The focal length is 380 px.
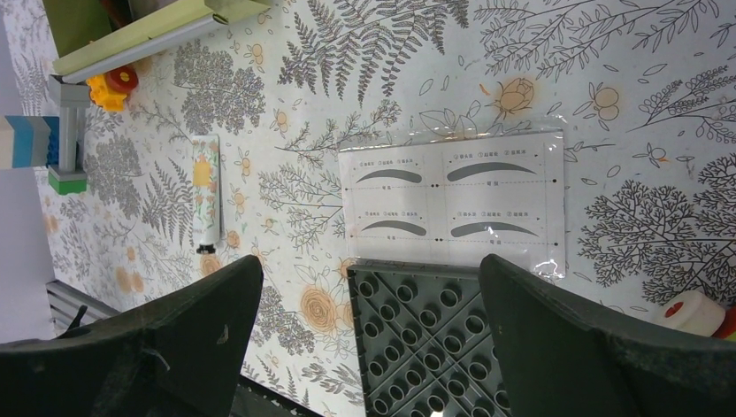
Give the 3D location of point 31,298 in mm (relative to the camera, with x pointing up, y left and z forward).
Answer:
(-164, 612, 693)

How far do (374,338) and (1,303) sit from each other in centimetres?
73.7

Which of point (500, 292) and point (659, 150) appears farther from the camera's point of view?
point (659, 150)

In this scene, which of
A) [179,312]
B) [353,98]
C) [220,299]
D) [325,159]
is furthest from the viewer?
[325,159]

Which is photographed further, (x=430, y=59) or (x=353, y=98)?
(x=353, y=98)

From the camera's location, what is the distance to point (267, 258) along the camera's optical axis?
35.3cm

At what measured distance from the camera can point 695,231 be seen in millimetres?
180

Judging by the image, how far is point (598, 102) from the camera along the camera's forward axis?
193 mm

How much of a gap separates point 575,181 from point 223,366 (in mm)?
191

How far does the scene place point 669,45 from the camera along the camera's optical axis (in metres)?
0.174

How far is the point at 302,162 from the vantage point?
12.16 inches

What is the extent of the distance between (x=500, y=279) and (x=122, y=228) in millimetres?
525

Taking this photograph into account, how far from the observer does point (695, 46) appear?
0.555 feet

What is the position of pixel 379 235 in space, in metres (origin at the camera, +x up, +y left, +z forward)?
(-0.020, -0.008, 0.280)

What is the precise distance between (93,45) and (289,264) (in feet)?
0.798

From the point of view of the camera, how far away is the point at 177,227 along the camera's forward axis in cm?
42.8

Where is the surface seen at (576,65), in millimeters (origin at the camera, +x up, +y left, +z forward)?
(74, -107, 195)

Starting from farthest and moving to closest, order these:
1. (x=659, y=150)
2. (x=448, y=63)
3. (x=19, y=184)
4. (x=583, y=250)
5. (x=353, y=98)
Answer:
(x=19, y=184) → (x=353, y=98) → (x=448, y=63) → (x=583, y=250) → (x=659, y=150)

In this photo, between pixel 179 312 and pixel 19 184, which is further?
pixel 19 184

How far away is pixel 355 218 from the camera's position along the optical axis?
0.288m

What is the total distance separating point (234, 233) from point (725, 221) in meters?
0.358

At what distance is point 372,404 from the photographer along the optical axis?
29.8 centimetres

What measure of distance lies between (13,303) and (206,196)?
22.55 inches
